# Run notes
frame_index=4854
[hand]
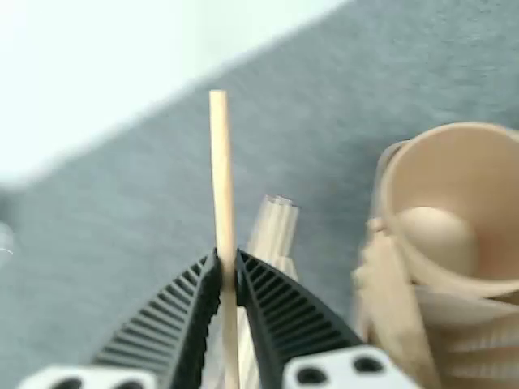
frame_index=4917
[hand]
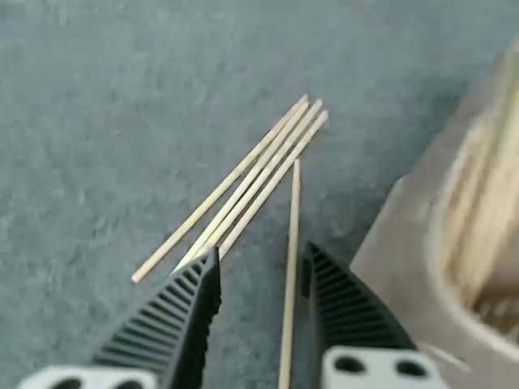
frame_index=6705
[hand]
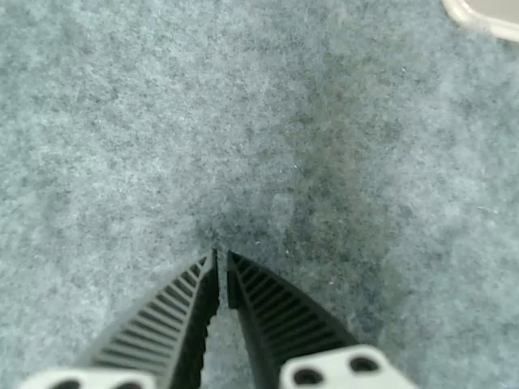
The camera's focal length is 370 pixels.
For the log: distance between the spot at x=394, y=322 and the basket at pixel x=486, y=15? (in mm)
138
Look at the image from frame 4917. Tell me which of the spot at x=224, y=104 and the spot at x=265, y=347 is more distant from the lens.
spot at x=224, y=104
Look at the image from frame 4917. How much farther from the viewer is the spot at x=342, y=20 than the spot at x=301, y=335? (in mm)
93
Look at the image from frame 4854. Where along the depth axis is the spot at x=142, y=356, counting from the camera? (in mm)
79
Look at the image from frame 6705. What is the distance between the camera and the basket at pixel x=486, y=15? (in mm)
159
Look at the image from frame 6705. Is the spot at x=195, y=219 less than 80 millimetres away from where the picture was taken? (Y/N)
N
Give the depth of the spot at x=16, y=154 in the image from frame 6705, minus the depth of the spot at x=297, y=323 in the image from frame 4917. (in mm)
-57
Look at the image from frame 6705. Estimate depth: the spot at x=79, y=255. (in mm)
156
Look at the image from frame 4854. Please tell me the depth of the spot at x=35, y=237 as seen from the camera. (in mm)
395
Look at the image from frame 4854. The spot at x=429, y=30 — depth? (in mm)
368
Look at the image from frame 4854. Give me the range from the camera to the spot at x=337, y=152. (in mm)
346
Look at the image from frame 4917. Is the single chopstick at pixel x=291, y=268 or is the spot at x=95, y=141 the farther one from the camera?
spot at x=95, y=141
